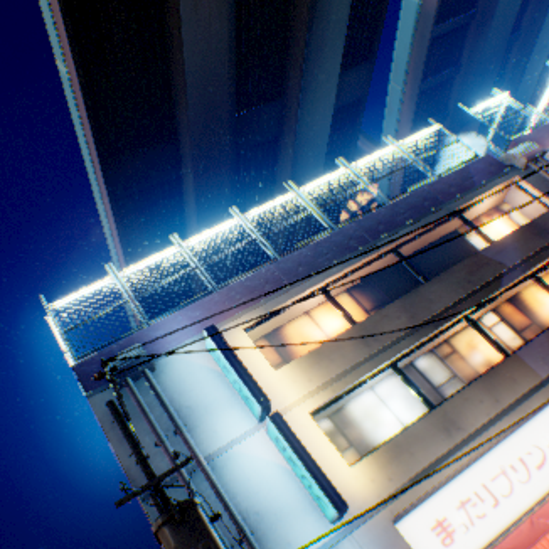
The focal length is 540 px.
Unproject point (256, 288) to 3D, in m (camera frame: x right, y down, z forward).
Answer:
(-0.56, 0.45, 15.54)

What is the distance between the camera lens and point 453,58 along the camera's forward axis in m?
36.3

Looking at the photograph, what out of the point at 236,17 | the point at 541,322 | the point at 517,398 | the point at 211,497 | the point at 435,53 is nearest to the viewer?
the point at 211,497

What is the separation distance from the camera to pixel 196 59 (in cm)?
2371

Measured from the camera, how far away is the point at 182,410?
42.8 feet

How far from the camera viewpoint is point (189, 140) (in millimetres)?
26693

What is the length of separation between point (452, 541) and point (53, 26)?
23.0 meters

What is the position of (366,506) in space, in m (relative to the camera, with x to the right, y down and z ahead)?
(2.01, 5.19, 11.92)

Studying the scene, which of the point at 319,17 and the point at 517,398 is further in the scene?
the point at 319,17

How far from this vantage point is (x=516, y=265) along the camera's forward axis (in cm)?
1665

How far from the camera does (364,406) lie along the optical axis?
1456cm

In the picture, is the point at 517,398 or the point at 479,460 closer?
the point at 479,460

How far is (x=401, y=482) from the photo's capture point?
12.3 m

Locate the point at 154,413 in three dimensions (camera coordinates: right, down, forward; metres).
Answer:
(-2.99, 3.44, 12.93)

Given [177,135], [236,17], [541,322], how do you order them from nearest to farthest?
[541,322] < [236,17] < [177,135]

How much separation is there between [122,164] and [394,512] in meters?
21.1

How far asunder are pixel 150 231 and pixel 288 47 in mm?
12579

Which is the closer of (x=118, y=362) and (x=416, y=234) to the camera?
(x=118, y=362)

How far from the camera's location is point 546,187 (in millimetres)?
18909

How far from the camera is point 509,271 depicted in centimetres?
1647

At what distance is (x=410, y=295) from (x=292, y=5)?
57.8 feet

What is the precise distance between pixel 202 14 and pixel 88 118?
6714mm

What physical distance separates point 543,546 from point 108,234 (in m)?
27.6
